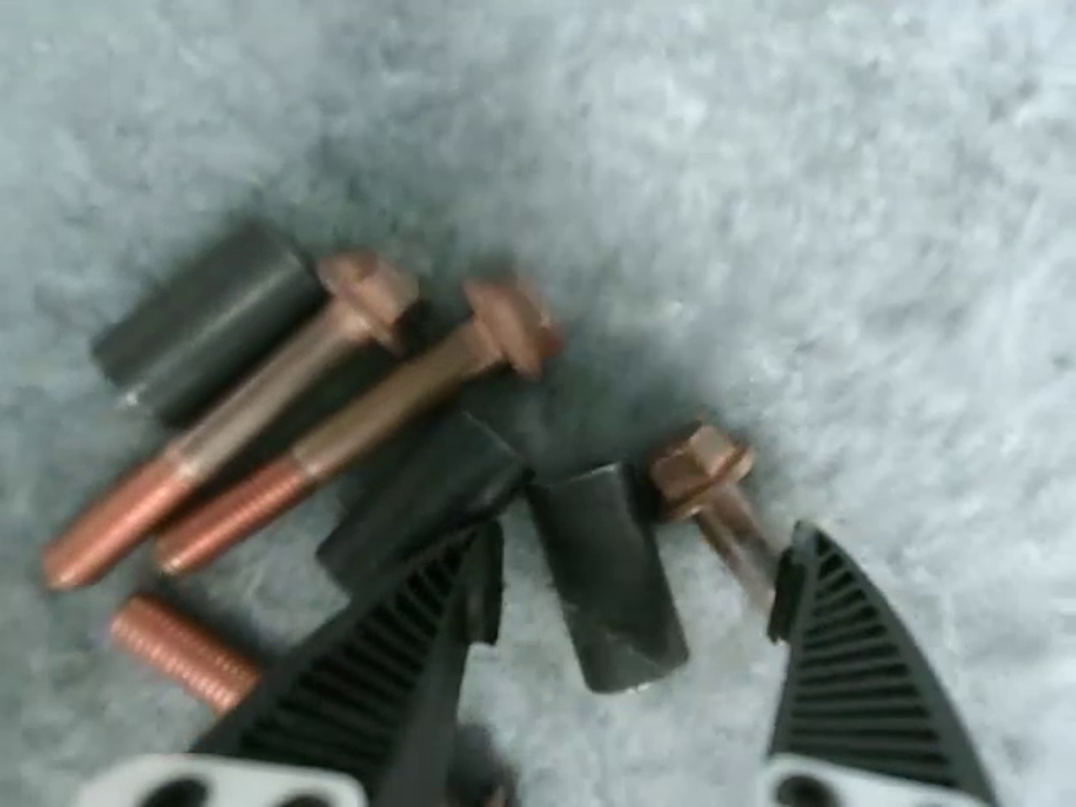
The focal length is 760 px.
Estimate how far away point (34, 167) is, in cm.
11.7
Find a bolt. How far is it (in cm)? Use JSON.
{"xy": [372, 293], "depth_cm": 10.6}
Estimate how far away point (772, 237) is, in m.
0.122
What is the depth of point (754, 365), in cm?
12.2
